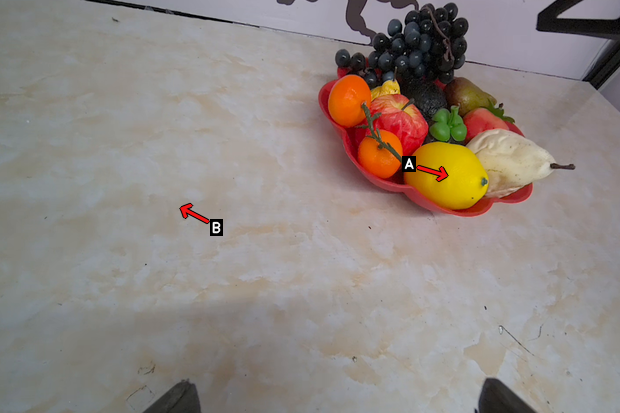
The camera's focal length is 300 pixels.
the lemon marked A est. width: 7.1 centimeters
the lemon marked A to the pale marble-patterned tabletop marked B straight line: 23.5 centimeters
